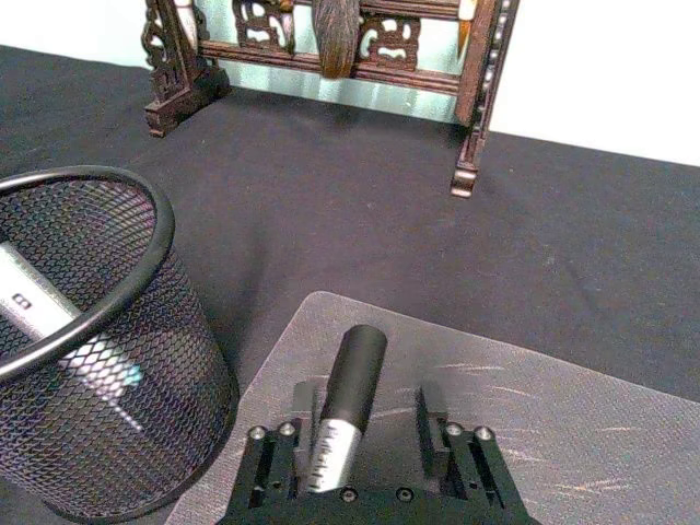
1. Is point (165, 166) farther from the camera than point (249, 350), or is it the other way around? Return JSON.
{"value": "point (165, 166)"}
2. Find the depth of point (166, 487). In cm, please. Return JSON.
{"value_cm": 15.4}
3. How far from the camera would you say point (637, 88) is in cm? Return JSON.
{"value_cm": 29.8}
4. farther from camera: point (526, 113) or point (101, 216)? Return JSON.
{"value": "point (526, 113)"}
